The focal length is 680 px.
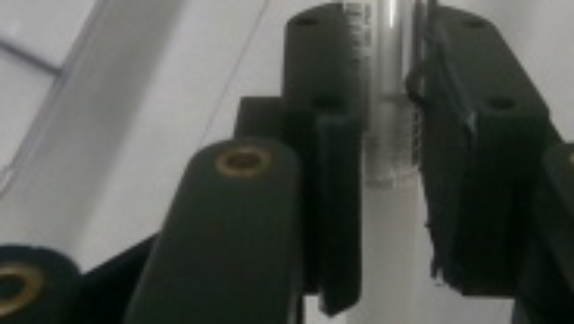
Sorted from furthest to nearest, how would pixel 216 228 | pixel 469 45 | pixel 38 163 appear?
pixel 38 163 > pixel 469 45 > pixel 216 228

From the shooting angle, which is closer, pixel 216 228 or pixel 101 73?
pixel 216 228

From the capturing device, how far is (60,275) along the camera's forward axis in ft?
0.224

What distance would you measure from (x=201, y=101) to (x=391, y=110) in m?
0.107

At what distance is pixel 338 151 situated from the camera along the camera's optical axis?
0.083 metres

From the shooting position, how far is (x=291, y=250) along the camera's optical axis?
0.068m

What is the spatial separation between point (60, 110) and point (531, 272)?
0.503 ft

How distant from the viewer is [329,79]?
8.9 centimetres

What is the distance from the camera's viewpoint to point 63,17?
0.660ft

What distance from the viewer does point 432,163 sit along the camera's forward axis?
9.5 cm

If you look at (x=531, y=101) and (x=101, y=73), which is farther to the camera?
(x=101, y=73)

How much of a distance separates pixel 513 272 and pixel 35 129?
0.152 metres

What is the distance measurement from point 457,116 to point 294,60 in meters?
0.024

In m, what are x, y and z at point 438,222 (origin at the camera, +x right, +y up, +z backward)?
(0.021, -0.008, -0.092)

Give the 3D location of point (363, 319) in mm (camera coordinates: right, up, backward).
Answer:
(12, -24, -106)

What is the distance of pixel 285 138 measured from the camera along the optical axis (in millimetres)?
87

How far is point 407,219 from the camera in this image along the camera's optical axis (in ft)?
0.330

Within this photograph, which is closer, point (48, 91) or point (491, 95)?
point (491, 95)

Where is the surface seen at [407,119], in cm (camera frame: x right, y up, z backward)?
(1.7, 0.6, -9.6)

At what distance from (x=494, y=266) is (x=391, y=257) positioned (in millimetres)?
17

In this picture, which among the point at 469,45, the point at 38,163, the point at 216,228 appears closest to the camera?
the point at 216,228

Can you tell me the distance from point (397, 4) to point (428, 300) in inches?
4.25

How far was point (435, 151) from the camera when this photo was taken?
0.304ft
